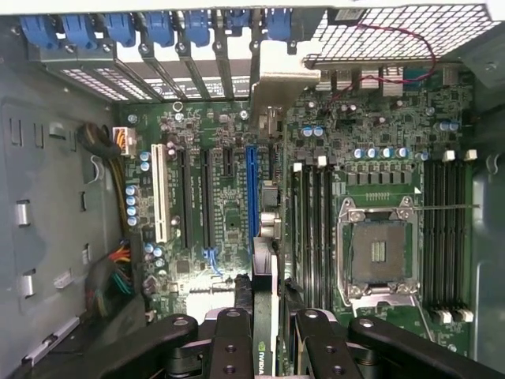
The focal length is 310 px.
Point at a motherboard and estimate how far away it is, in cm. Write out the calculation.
Pixel: (367, 170)
Endpoints: (132, 230), (470, 213)
Apparent span = √((470 - 132)² + (230 - 213)²) = 338 px
Actual span ≈ 31.4 cm
Distance from the camera = focal length × actual span / apparent span = 310 × 31.4 / 338 = 28.8 cm
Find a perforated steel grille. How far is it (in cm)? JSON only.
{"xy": [447, 27], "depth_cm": 18.2}
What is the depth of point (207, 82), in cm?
22.6
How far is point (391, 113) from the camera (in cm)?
28.2
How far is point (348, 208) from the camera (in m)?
0.29
